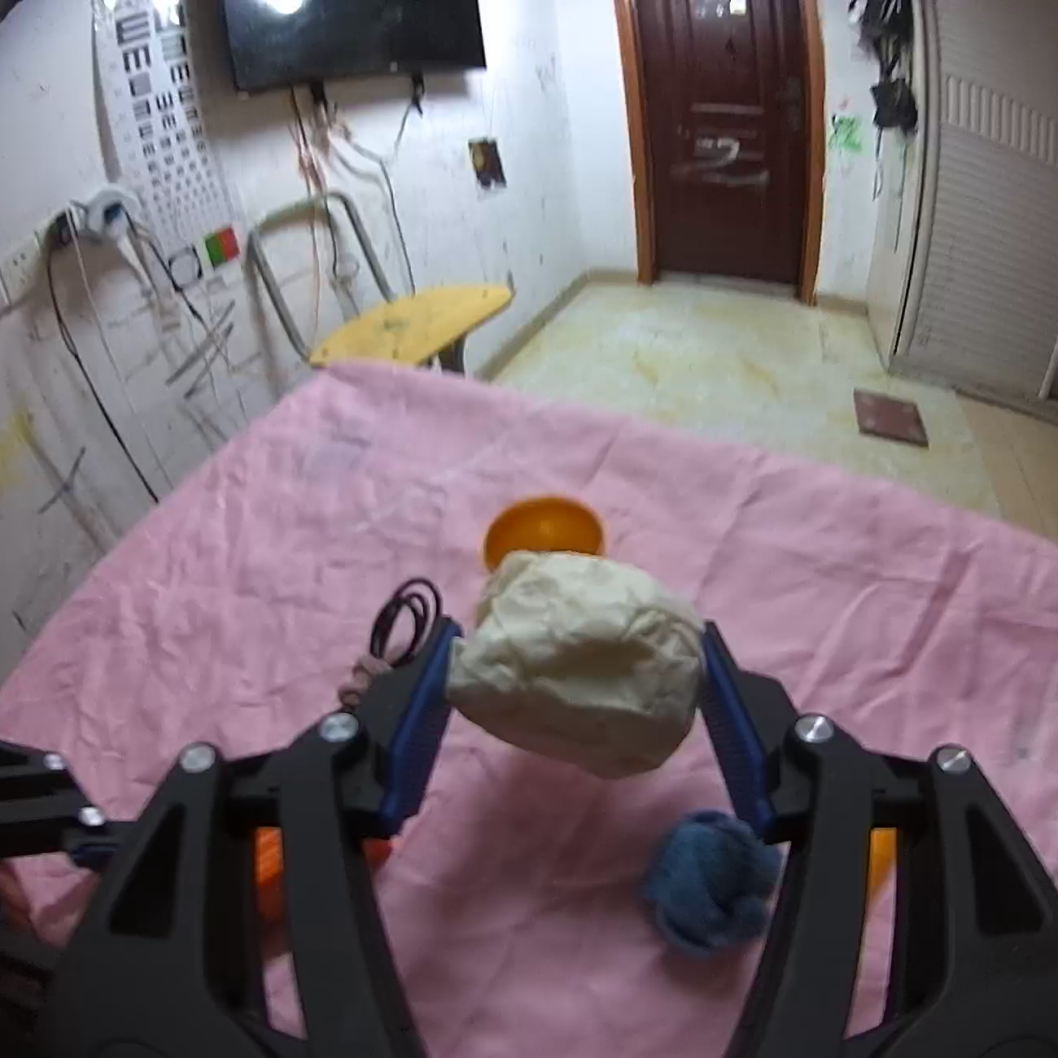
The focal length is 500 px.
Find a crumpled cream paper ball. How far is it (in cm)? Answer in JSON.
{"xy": [579, 664], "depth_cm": 9.2}
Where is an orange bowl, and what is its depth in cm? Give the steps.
Location: (544, 530)
Edge pixels: (483, 539), (600, 520)
Size in pixels = sqrt((600 - 483)^2 + (539 - 520)^2) = 119 px
Real size ≈ 4.0 cm
Depth = focal length * real size / size in pixels = 500 * 4.0 / 119 = 16.8 cm
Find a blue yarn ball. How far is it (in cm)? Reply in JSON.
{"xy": [710, 884], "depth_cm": 8.3}
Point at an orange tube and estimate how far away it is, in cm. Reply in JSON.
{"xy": [880, 863], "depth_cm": 8.7}
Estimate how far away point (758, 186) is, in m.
1.845
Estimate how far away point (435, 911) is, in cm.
9.9
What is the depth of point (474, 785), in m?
0.127
